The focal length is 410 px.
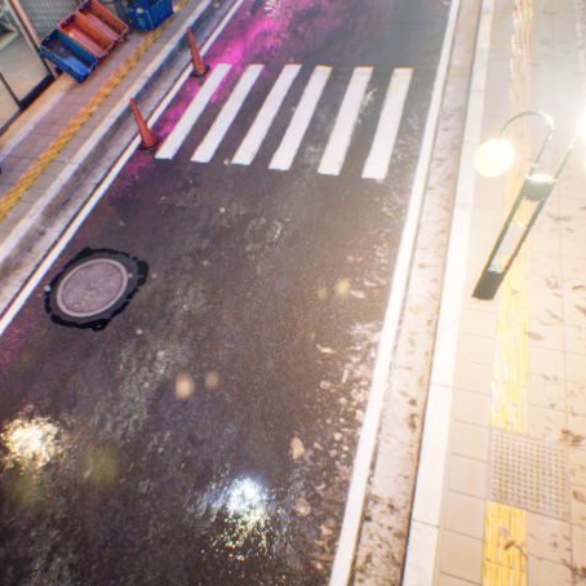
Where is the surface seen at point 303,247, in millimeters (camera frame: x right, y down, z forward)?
(139, -621, 5982)

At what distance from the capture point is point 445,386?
4335 millimetres

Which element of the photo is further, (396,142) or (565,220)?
(396,142)

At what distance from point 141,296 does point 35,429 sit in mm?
2109

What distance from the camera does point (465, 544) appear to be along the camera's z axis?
346cm

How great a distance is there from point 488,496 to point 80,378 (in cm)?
470

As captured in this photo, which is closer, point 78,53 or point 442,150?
point 442,150

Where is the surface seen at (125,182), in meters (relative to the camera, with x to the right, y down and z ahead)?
(-2.93, -1.88, 7.27)

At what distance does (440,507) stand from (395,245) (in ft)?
11.1

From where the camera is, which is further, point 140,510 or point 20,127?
point 20,127

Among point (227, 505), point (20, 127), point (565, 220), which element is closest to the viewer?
point (227, 505)

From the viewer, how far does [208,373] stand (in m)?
4.89

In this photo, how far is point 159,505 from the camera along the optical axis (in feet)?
13.2

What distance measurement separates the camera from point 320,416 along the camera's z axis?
4.46 m

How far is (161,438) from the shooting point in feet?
14.6

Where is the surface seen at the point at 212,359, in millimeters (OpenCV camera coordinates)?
(-1008, 840, 5007)

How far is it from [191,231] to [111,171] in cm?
239

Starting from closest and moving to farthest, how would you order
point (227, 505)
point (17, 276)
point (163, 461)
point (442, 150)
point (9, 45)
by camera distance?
1. point (227, 505)
2. point (163, 461)
3. point (17, 276)
4. point (442, 150)
5. point (9, 45)

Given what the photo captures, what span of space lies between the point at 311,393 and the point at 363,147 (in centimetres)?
446

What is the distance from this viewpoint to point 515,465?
382 cm

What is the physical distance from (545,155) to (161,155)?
616 cm

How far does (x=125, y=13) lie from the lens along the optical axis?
10.4m

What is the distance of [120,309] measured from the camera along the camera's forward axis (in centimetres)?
561
